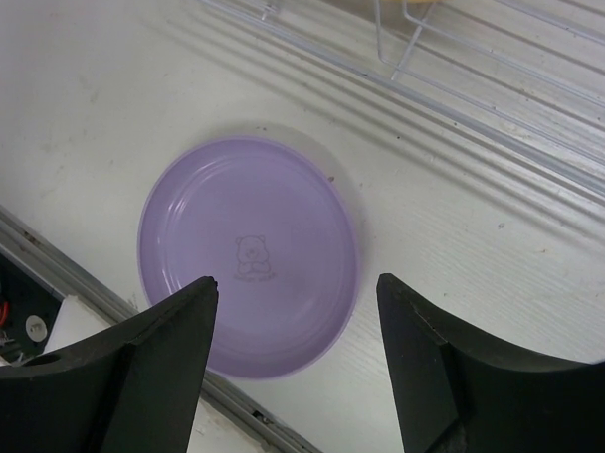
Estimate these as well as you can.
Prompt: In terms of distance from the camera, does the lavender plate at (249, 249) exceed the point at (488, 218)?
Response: Yes

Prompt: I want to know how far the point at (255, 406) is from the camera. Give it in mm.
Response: 352 mm or so.

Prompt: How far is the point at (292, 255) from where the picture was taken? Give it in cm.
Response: 32.4 cm from the camera.

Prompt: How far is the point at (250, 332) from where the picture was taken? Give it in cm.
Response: That's 33.2 cm.

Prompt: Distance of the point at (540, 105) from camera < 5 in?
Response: No

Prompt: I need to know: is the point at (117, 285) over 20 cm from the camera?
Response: Yes

